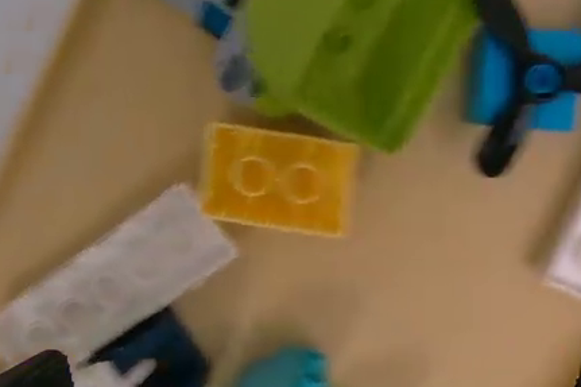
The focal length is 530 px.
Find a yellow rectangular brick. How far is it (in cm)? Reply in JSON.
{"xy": [279, 180], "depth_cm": 17.7}
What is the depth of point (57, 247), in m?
0.21
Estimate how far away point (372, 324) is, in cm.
20.7
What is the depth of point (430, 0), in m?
0.17
